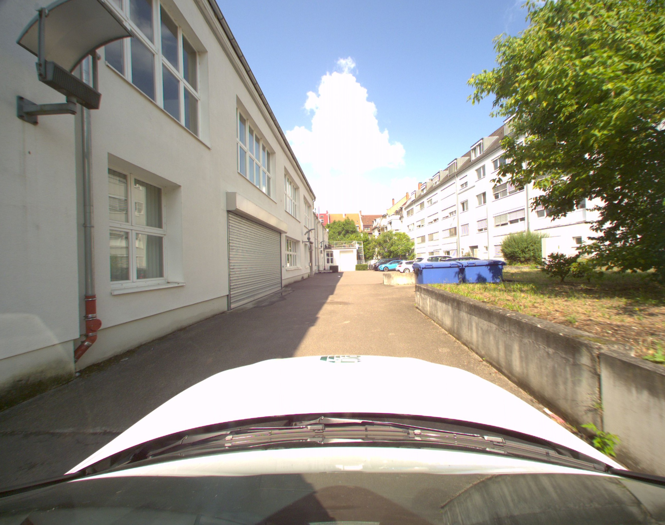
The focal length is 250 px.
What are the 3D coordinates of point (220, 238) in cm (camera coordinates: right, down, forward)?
(-360, -68, 768)

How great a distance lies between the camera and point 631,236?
4.52 meters

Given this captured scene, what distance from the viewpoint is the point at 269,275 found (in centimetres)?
1226

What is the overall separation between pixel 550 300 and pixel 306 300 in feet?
24.6

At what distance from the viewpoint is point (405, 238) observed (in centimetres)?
4911

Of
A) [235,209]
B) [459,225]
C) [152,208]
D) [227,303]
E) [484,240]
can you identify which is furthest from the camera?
[459,225]

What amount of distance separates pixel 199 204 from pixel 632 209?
8.31 metres

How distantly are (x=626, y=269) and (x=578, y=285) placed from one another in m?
1.03

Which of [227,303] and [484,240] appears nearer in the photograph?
[227,303]

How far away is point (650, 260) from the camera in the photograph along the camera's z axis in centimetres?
339

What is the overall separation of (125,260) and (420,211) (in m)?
47.7

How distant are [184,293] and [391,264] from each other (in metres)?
31.3

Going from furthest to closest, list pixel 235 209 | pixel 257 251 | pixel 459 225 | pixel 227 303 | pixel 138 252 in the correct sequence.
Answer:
pixel 459 225
pixel 257 251
pixel 235 209
pixel 227 303
pixel 138 252

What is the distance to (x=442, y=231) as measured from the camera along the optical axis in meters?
38.8

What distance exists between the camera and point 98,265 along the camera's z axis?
378cm

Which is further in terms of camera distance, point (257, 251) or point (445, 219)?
point (445, 219)

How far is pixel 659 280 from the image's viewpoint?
5635 mm

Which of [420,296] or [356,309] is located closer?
[420,296]

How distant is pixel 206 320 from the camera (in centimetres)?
679

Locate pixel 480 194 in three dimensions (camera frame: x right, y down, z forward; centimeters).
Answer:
(316, -145, 546)

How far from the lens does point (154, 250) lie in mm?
5634

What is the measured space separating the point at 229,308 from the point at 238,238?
241cm

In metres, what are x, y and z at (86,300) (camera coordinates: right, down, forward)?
(-3.62, 0.56, 3.60)
